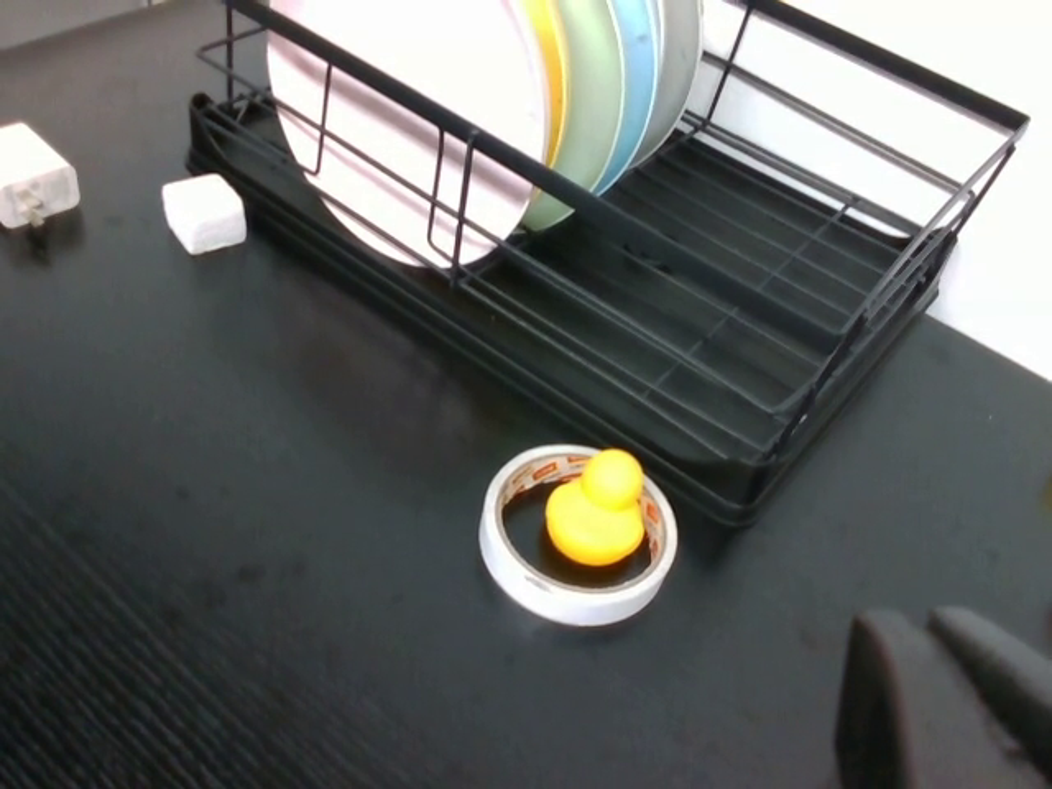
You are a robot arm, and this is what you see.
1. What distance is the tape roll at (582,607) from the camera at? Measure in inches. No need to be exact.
The tape roll at (582,607) sits about 17 in away.
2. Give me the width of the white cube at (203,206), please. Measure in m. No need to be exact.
Around 0.04 m across.
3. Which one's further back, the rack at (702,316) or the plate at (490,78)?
The rack is deeper.
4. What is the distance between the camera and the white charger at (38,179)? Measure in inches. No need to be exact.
Its depth is about 22 in.
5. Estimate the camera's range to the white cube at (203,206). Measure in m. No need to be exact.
0.57 m.
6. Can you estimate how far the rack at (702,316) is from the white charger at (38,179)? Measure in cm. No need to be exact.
That's roughly 39 cm.
